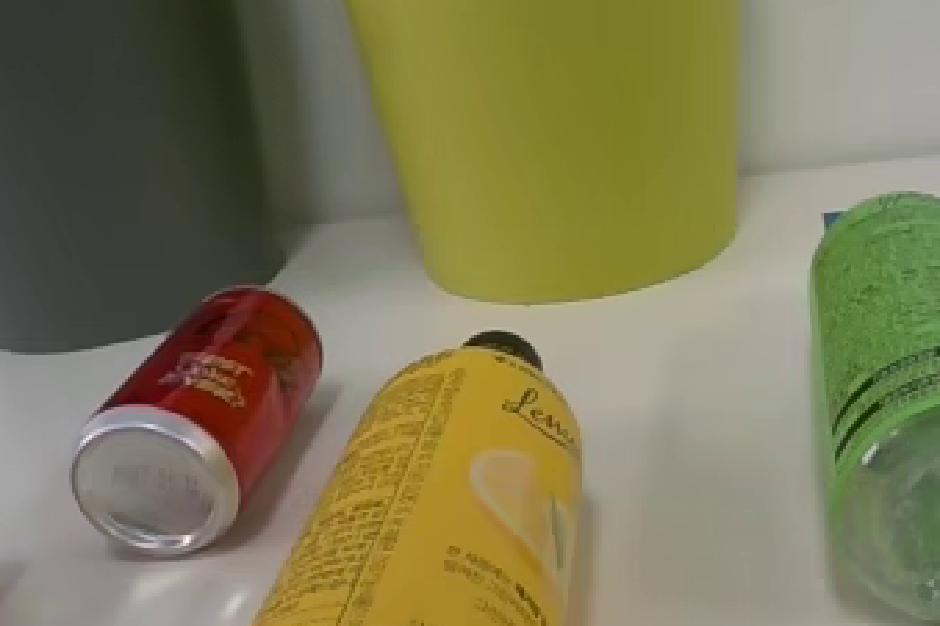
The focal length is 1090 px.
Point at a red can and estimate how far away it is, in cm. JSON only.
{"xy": [198, 430], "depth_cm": 32.6}
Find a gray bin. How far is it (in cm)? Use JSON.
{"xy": [95, 128], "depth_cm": 47.6}
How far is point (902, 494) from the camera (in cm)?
24.8
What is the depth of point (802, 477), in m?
0.337
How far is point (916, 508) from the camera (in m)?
0.249
